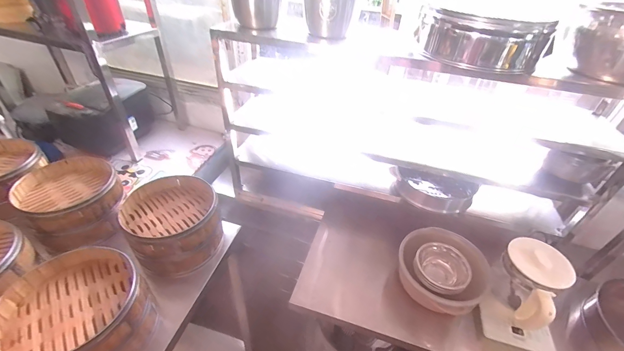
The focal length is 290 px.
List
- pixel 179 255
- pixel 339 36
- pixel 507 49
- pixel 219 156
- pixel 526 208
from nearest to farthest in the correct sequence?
1. pixel 179 255
2. pixel 507 49
3. pixel 339 36
4. pixel 526 208
5. pixel 219 156

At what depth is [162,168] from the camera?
50.81 inches

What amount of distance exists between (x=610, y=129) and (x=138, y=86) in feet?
6.038

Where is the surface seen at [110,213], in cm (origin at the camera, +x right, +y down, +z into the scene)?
(-52.2, 10.0, 75.8)

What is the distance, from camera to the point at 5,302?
518mm

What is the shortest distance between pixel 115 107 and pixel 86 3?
0.347m

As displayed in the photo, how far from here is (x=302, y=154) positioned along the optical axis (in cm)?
145.2

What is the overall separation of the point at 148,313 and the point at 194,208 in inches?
10.02

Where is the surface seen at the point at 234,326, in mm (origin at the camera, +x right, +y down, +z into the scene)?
(-362, 705, 1367)

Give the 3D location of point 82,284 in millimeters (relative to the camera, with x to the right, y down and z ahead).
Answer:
(-449, 213, 572)

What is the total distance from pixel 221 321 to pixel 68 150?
1.123 meters

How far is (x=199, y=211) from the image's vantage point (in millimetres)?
748

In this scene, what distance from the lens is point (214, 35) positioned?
87.2cm

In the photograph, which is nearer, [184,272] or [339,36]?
[184,272]

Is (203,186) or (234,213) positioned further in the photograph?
(234,213)

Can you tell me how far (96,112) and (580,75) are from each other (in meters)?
1.662

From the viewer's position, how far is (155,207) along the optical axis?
0.726m

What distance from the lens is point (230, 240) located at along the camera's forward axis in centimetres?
80.1

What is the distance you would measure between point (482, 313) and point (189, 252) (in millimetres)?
827

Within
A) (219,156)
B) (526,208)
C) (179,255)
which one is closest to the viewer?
(179,255)

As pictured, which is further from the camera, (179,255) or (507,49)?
(507,49)

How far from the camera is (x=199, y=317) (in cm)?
130.8

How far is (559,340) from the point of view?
0.965 meters
